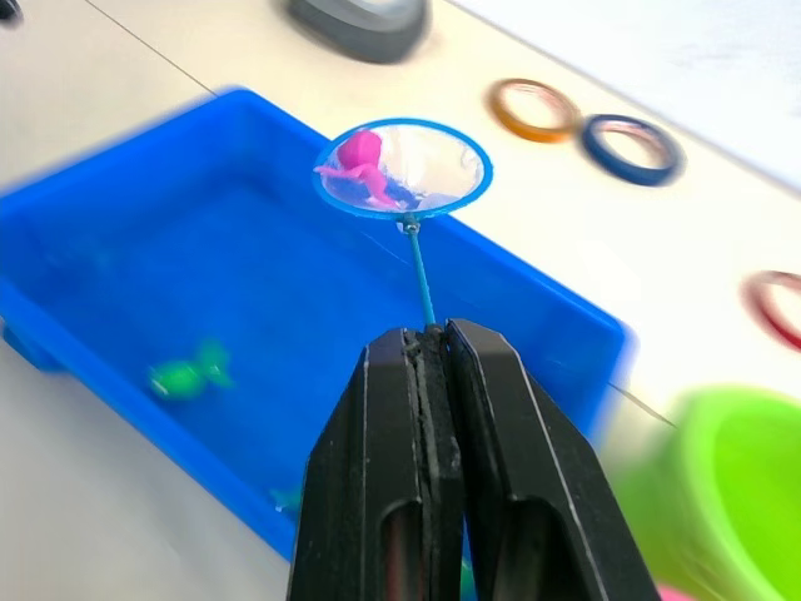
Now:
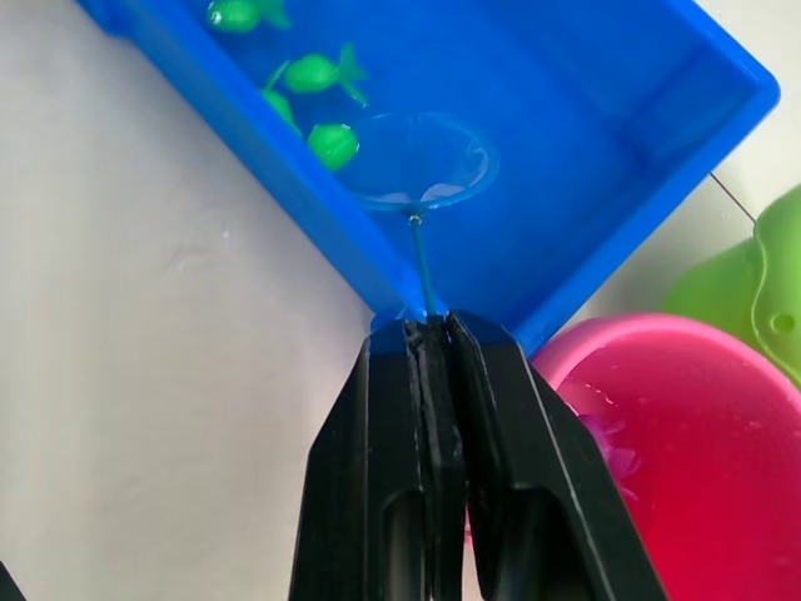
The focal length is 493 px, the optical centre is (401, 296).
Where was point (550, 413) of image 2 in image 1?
on the gripper
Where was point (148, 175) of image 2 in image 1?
[87, 471]
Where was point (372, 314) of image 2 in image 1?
hidden
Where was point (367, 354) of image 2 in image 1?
on the gripper
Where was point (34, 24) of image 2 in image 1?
out of view
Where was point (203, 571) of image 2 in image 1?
out of view
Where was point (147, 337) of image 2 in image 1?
out of view
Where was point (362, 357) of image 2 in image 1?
on the gripper
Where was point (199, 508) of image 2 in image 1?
out of view
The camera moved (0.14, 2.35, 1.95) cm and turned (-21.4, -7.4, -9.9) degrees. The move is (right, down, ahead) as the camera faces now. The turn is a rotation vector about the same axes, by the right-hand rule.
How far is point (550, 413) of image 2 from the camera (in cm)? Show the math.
Match in image 1: it moves with the camera, so can't triangulate
Estimated depth: about 6.4 cm
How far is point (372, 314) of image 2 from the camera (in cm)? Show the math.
Match in image 1: hidden, so can't triangulate
Estimated depth: about 21.4 cm
